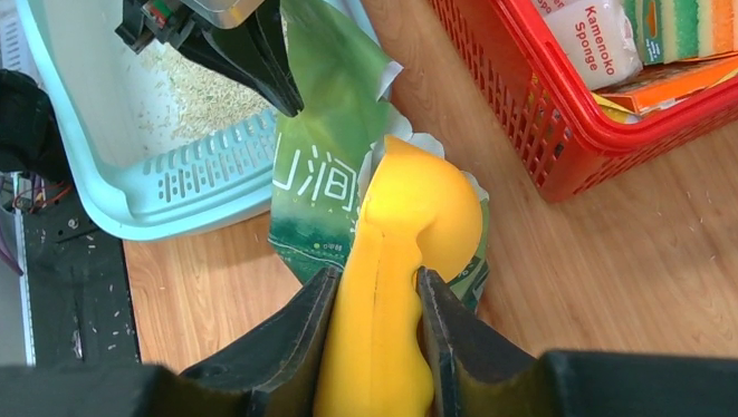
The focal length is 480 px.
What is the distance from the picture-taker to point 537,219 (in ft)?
1.594

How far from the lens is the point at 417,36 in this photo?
1.878ft

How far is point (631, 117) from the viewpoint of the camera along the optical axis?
338mm

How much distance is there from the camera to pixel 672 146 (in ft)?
1.514

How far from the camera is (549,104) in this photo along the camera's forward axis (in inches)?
13.03

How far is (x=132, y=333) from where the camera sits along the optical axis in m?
0.521

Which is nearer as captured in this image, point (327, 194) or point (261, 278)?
point (327, 194)

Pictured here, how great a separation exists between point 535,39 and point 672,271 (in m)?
0.305

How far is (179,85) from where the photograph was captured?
1.987 ft

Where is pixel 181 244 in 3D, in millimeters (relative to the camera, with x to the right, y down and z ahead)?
(-212, 41, 543)

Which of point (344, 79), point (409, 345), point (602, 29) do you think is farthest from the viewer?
point (602, 29)

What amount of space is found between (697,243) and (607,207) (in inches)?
3.42

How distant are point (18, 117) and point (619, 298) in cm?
61.2

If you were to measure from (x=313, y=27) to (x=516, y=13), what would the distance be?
0.414 ft

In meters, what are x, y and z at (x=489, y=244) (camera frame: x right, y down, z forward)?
(0.123, 0.037, 0.486)

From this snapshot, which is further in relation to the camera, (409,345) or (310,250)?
(310,250)

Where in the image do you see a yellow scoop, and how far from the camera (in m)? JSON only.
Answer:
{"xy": [413, 216], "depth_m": 0.160}

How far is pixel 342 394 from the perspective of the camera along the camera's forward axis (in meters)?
0.096
